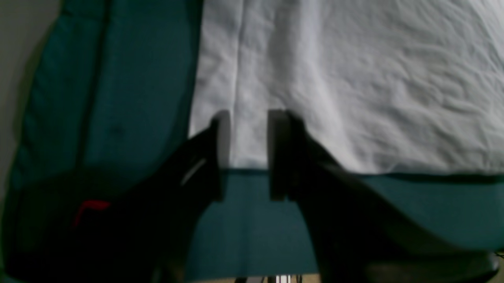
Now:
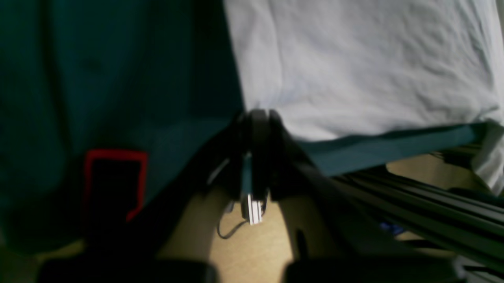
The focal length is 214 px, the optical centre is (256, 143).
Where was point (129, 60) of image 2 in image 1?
[145, 126]
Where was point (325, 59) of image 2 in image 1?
[331, 137]
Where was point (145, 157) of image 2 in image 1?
hidden
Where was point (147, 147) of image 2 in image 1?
hidden
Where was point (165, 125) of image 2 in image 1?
hidden
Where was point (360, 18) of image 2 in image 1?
[370, 101]
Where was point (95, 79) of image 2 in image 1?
[116, 138]
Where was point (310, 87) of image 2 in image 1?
hidden
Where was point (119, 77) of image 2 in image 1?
[134, 138]
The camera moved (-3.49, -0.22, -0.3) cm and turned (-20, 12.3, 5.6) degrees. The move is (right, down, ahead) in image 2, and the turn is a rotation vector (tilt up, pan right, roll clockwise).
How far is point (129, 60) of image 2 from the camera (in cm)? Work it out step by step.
In image 1: (145, 126)
Lens distortion: small
Without the rotation = (145, 126) rotated by (20, -12.3, -5.6) degrees = (57, 52)
Shift in x = 57 - 129 = -72 px
Pixels from centre = 57 - 256 = -199 px
Depth = (focal length × move right - pixels from centre × move ahead) / shift = (214 × (-3.49) - (-199) × (-0.3)) / (-72) = (-746.86 - 59.7) / (-72) = -806.56 / (-72) = 11.2 cm
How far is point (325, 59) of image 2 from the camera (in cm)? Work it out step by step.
In image 1: (331, 137)
Lens distortion: small
Without the rotation = (331, 137) rotated by (20, -12.3, -5.6) degrees = (281, 55)
Shift in x = 281 - 325 = -44 px
Pixels from centre = 281 - 256 = 25 px
Depth = (focal length × move right - pixels from centre × move ahead) / shift = (214 × (-3.49) - 25 × (-0.3)) / (-44) = (-746.86 - (-7.5)) / (-44) = -739.36 / (-44) = 16.8 cm
